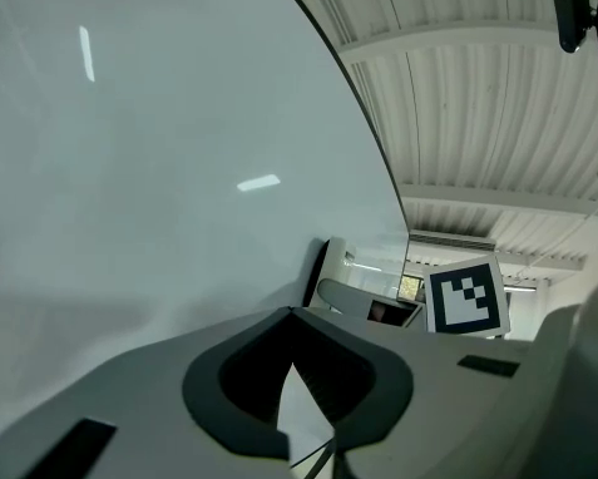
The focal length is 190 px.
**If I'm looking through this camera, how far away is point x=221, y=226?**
In camera coordinates, point x=221, y=226 has a depth of 17.2 centimeters.

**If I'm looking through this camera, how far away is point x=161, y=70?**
In camera coordinates, point x=161, y=70 has a depth of 9.7 centimeters.

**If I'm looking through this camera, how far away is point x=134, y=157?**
In camera coordinates, point x=134, y=157 has a depth of 10.6 centimeters.

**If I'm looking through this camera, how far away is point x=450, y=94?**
In camera coordinates, point x=450, y=94 has a depth of 100.7 centimeters.

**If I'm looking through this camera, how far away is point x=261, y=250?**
In camera coordinates, point x=261, y=250 has a depth of 21.2 centimeters.

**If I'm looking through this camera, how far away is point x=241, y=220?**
In camera coordinates, point x=241, y=220 has a depth of 18.8 centimeters.

